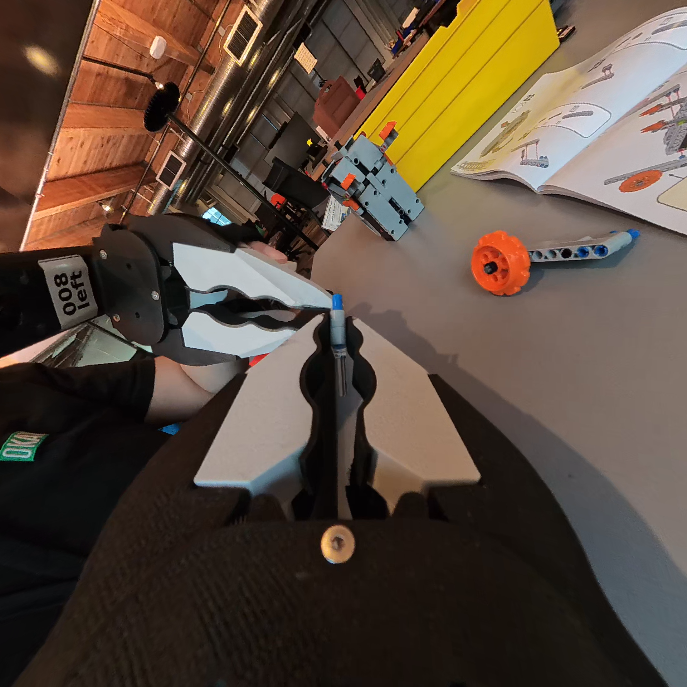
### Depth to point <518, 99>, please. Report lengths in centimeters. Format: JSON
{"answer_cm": 34.2}

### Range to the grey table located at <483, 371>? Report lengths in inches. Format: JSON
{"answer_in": 6.6}

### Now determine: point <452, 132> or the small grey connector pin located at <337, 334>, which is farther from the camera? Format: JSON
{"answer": "point <452, 132>"}

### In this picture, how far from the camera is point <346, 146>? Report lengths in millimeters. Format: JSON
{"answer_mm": 341}

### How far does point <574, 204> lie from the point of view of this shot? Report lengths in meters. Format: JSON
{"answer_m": 0.187}

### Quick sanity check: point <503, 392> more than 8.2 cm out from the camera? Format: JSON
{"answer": true}

